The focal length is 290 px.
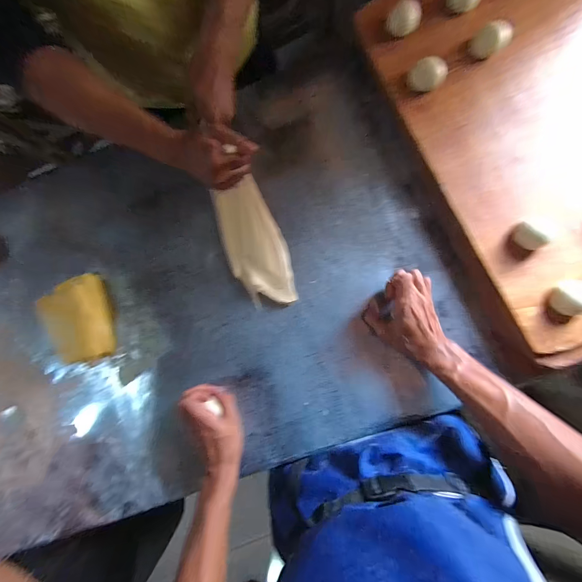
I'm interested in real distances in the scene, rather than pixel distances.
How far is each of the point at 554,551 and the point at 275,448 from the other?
12.79 inches

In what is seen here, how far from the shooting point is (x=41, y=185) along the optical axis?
21.23 inches

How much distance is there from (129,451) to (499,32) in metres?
0.867

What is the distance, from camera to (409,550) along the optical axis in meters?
0.221

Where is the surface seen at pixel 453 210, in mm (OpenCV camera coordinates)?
(240, -119, 423)

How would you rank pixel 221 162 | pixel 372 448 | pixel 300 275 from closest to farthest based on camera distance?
pixel 372 448 → pixel 221 162 → pixel 300 275

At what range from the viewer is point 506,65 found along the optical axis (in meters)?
0.429

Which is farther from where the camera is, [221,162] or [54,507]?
[54,507]

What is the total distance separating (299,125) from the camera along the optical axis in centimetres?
52.4

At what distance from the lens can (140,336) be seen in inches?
19.38

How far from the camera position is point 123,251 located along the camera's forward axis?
51.6 cm

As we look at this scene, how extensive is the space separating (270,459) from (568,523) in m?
0.365

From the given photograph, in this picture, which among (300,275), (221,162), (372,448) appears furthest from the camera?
(300,275)

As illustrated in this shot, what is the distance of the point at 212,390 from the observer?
46.1 centimetres

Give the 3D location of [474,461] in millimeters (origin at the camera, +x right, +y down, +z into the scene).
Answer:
(242, 225, 378)

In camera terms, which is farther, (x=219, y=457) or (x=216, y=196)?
(x=216, y=196)

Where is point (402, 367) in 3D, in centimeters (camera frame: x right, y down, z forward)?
(17.4, 12.0, 44.8)

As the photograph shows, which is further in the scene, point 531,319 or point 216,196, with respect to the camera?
point 216,196

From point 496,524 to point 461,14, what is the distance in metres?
0.677

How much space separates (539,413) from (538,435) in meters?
0.027

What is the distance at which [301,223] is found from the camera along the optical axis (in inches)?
18.66

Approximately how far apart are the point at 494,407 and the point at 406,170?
1.176 ft

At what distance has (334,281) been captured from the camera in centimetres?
47.3
